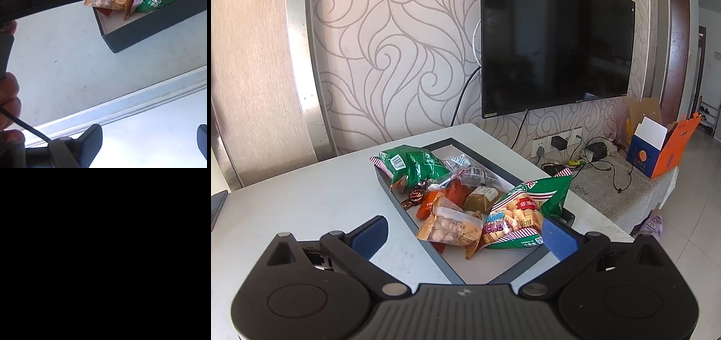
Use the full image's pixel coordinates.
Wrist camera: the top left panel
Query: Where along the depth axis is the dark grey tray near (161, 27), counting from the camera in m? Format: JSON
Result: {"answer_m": 0.319}
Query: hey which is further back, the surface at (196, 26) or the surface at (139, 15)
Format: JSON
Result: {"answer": "surface at (139, 15)"}
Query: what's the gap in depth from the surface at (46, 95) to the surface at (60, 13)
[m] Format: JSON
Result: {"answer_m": 0.120}
